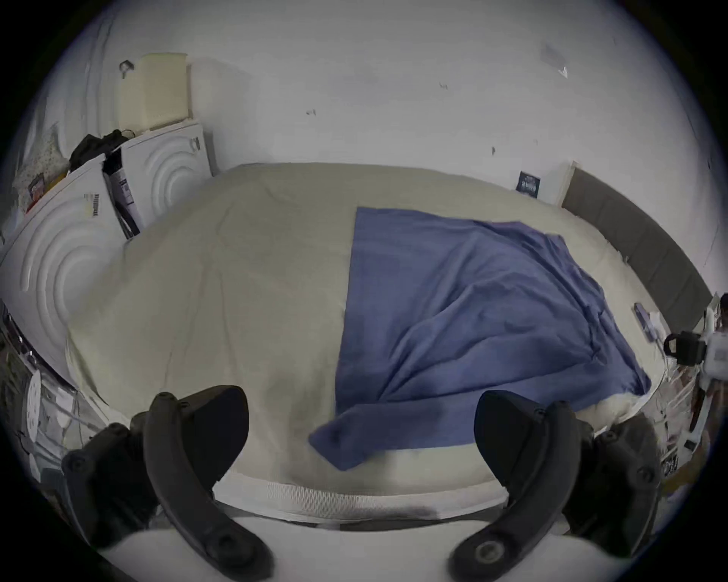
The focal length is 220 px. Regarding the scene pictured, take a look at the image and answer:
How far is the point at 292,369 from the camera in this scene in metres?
0.211

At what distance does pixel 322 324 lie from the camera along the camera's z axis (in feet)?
0.837

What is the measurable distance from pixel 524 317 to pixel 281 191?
0.661 meters

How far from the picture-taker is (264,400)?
0.599 feet

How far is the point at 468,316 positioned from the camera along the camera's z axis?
267 millimetres

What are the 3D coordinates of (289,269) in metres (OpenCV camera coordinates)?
(-0.116, -0.036, 0.321)

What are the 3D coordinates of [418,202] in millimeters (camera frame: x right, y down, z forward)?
(147, -248, 547)

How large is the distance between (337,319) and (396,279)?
0.356ft

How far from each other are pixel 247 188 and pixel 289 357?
2.119 ft

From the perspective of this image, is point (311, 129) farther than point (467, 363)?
Yes

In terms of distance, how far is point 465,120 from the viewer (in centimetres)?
77.1

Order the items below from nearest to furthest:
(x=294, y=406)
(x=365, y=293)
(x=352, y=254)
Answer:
1. (x=294, y=406)
2. (x=365, y=293)
3. (x=352, y=254)

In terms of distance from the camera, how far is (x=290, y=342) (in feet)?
0.766

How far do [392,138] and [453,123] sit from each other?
32.9 centimetres

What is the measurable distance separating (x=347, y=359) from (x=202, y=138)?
4.301ft

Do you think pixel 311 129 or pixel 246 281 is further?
pixel 311 129

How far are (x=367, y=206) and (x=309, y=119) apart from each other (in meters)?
0.780

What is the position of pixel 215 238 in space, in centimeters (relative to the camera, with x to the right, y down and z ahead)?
(-31.8, -11.4, 38.0)

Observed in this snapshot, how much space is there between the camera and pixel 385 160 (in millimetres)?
964

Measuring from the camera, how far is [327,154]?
955 mm

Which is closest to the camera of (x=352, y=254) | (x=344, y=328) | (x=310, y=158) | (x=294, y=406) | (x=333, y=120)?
(x=294, y=406)

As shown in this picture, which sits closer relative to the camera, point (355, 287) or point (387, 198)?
point (355, 287)

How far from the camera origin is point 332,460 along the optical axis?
0.480ft
